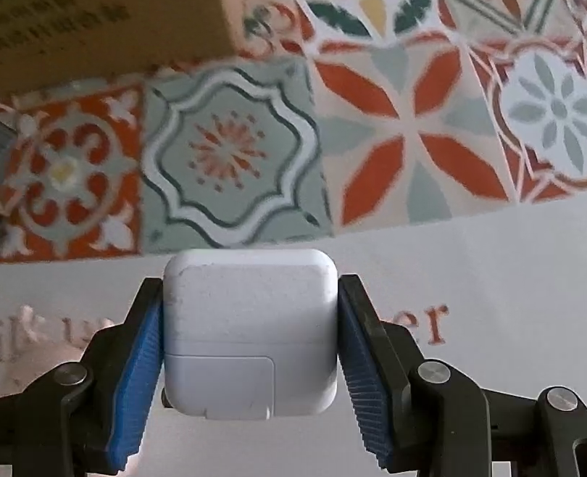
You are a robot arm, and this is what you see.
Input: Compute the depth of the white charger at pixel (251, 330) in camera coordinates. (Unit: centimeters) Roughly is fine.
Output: 11 cm
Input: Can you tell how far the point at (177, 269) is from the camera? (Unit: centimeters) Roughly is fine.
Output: 11 cm
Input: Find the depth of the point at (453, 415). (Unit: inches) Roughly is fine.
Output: 3 in
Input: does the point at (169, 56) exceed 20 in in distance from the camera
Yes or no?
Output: no
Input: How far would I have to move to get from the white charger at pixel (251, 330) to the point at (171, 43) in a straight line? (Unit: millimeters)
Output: 169 mm
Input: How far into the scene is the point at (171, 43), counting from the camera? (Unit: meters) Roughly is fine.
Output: 0.21 m
